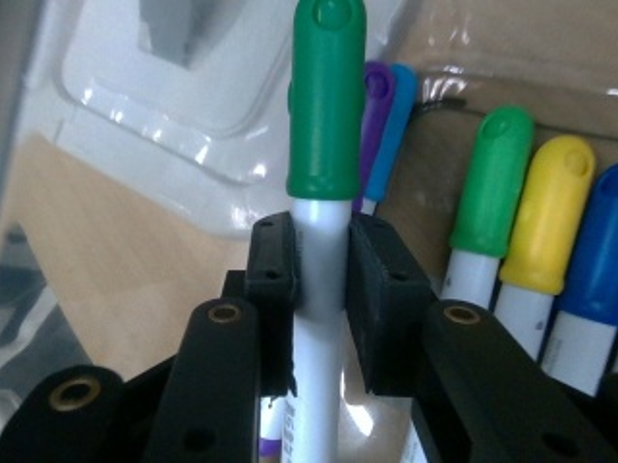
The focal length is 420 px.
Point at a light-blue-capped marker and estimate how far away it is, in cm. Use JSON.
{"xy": [404, 74], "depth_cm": 14.2}
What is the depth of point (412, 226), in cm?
15.7
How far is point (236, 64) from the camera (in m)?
0.17
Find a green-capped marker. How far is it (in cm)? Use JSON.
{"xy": [327, 91], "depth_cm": 9.2}
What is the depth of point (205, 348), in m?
0.06
